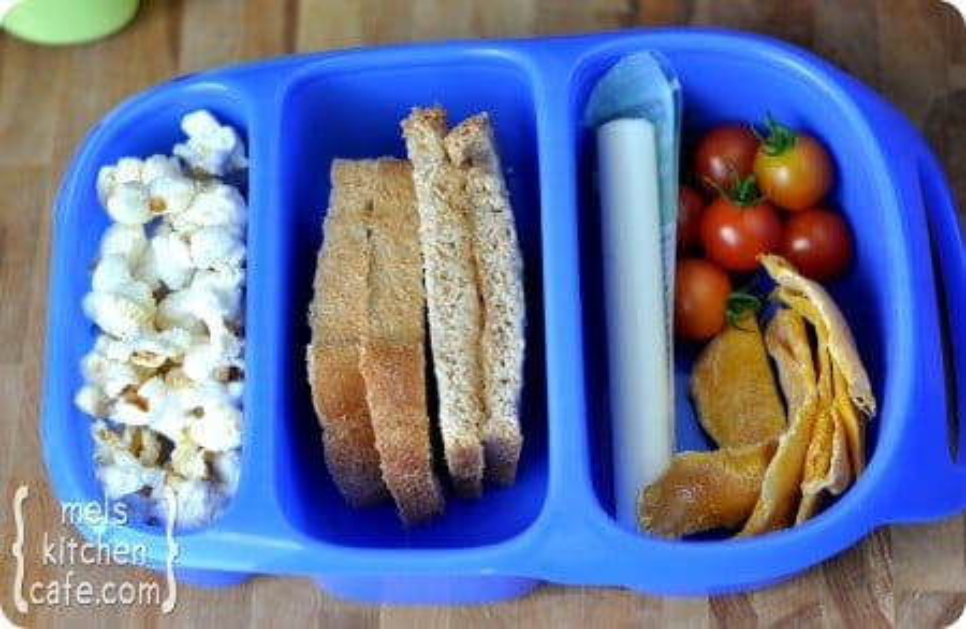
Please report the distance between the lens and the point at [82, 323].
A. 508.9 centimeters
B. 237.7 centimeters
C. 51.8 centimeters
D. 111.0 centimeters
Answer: C. 51.8 centimeters
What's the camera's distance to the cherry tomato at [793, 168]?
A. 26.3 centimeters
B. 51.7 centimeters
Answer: B. 51.7 centimeters
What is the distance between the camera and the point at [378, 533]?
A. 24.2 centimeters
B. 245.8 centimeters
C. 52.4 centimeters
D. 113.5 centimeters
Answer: C. 52.4 centimeters
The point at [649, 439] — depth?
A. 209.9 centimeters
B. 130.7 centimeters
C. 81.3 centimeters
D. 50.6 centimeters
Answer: D. 50.6 centimeters
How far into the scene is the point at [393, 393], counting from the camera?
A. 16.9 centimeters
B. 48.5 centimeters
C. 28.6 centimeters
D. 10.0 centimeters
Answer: B. 48.5 centimeters
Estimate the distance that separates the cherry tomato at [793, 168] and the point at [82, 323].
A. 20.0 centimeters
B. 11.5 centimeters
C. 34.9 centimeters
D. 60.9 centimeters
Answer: A. 20.0 centimeters
